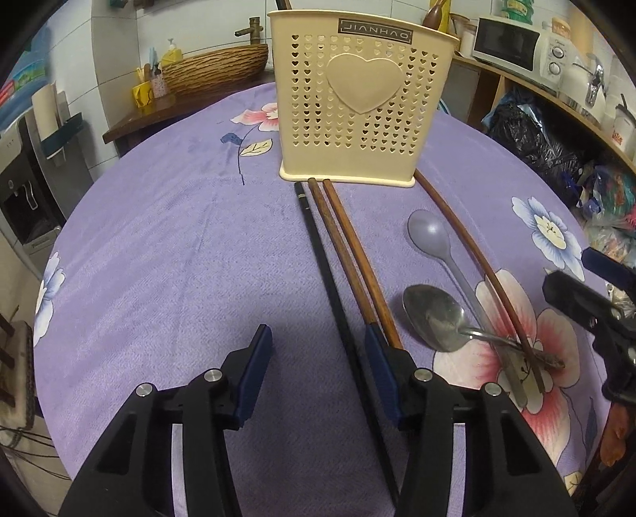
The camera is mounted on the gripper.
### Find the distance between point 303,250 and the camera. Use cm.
About 16.4 cm from the camera.

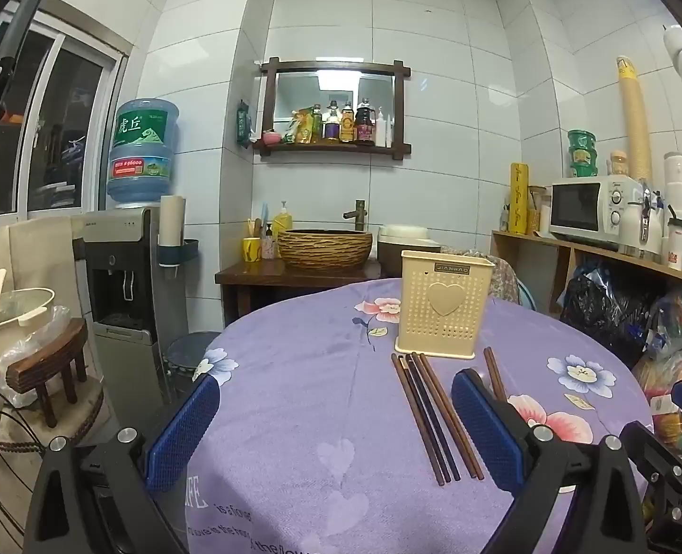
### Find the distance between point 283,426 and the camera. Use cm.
About 26.3 cm from the camera.

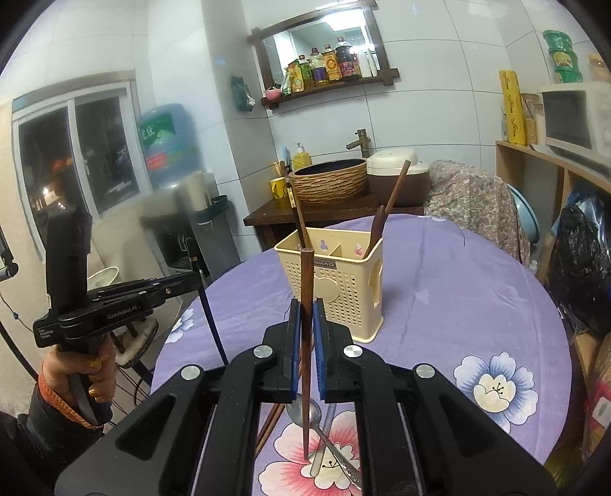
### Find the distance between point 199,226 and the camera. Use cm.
About 102.0 cm from the camera.

